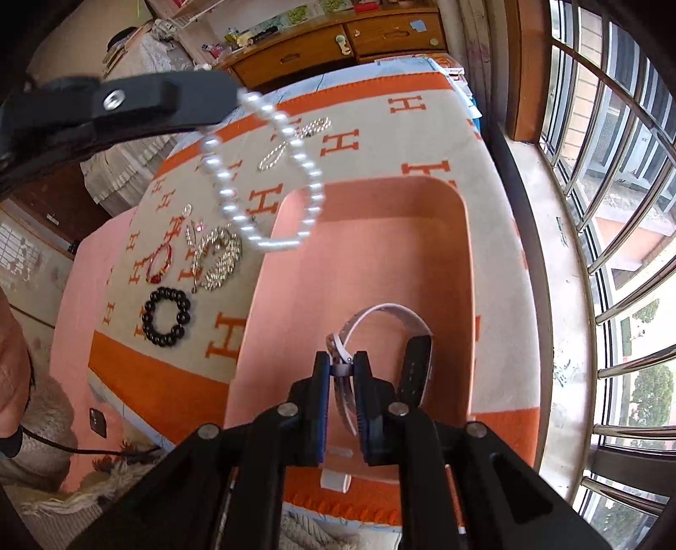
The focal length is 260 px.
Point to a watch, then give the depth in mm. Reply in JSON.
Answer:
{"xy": [382, 322], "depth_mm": 170}

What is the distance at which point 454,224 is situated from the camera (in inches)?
6.27

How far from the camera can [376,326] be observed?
170 millimetres

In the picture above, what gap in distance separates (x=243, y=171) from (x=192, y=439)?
337 mm

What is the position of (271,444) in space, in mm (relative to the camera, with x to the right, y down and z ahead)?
(-19, 44, 64)

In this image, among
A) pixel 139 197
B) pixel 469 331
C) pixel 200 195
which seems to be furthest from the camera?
pixel 139 197

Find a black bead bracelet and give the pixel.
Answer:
(167, 316)

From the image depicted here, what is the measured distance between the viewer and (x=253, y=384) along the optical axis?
0.15 meters

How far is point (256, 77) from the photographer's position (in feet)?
2.53

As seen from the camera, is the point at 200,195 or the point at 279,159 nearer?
the point at 279,159

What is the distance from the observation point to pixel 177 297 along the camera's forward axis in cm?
24.3

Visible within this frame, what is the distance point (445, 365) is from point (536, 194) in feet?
2.22

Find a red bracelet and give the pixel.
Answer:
(159, 265)

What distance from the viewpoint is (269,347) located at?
169 mm

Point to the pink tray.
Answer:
(459,262)

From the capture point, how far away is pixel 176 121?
0.05 metres

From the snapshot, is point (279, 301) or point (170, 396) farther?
point (170, 396)

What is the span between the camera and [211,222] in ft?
0.94

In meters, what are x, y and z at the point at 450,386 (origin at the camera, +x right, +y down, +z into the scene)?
(0.066, 0.057, 0.137)

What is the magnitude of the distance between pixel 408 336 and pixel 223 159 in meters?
0.39

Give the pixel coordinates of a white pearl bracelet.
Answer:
(271,182)

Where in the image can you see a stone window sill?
(545, 254)

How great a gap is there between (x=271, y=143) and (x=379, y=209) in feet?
0.76
